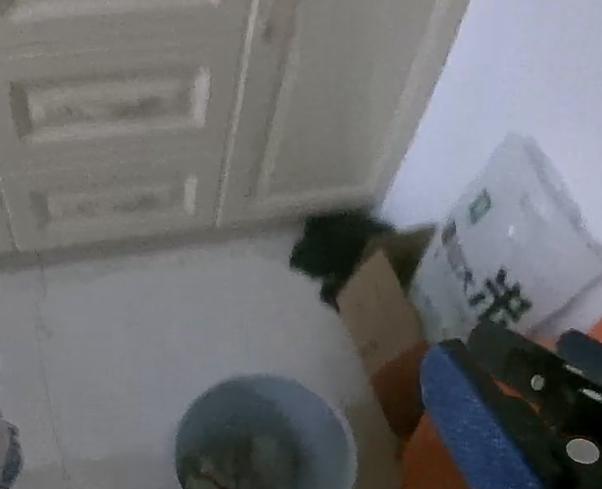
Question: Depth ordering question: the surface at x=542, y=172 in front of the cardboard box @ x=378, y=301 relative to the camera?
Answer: yes

